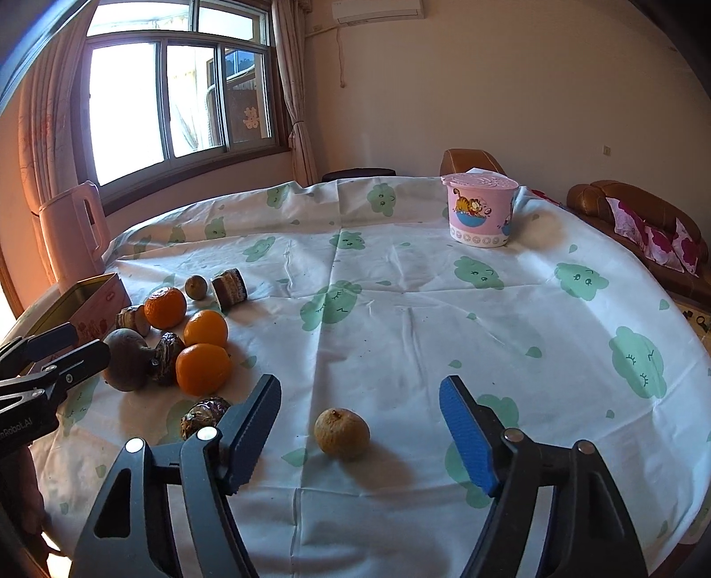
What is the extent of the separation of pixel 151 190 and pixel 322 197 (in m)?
1.268

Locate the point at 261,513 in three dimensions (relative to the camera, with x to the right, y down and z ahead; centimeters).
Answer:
(-4.6, 9.8, 9.5)

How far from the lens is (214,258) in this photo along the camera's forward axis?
1.166 feet

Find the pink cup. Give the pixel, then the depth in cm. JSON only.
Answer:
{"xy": [482, 209], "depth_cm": 29.0}

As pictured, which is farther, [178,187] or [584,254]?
[178,187]

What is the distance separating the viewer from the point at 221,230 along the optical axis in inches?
16.25

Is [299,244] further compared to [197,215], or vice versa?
[197,215]

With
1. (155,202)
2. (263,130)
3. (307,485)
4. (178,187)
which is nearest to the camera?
(307,485)

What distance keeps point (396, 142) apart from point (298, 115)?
899 mm

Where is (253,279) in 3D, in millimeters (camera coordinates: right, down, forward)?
(-115, -29, 285)

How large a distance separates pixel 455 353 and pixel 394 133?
2.470m

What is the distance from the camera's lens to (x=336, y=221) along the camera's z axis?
1.310ft

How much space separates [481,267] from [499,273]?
21 millimetres

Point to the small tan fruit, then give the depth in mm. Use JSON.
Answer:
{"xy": [342, 432], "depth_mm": 115}

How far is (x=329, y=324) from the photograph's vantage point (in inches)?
8.30

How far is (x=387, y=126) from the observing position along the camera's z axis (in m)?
2.047

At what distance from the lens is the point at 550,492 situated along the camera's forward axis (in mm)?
85

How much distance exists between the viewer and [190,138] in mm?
1257

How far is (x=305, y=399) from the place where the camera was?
0.152 metres
